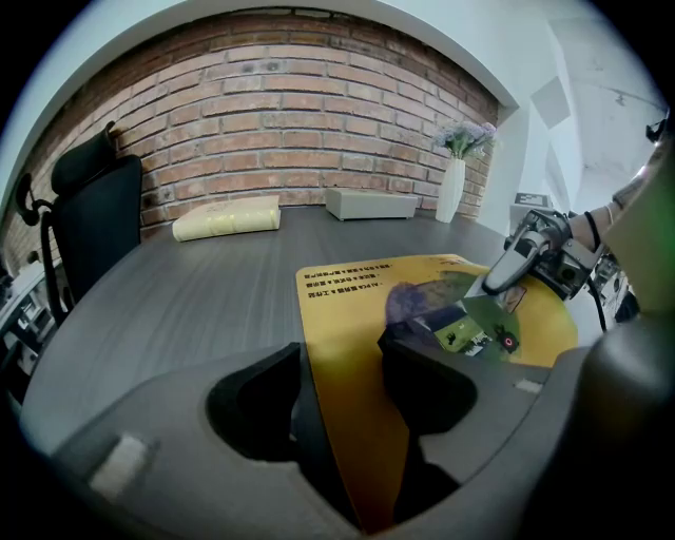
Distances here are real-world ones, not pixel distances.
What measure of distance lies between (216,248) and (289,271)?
161mm

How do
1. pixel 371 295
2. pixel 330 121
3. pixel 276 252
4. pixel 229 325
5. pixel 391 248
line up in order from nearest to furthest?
pixel 229 325 → pixel 371 295 → pixel 276 252 → pixel 391 248 → pixel 330 121

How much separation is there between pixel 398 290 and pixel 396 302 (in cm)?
2.0

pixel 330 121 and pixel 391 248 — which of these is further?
pixel 330 121

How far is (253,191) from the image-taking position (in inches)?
16.94

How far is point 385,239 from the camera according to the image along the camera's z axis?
297mm

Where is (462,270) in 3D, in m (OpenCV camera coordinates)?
(0.194, 0.007, 0.216)

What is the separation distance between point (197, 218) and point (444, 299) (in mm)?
436

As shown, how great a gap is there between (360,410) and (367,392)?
0.01 meters

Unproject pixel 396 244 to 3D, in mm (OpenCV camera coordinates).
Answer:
(104, -40, 284)

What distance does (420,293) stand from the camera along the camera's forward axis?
0.17 metres

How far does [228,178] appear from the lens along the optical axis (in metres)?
0.39

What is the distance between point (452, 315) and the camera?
141 mm

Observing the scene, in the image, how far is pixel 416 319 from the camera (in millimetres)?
139

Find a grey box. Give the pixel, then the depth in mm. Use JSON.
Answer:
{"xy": [369, 204], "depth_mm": 377}

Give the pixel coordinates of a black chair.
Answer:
(95, 222)

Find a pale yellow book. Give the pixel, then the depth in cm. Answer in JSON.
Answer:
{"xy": [228, 219], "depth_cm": 26.4}

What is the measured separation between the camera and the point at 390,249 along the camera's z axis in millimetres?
264

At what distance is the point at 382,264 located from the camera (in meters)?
0.22

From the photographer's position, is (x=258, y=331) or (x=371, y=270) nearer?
(x=258, y=331)
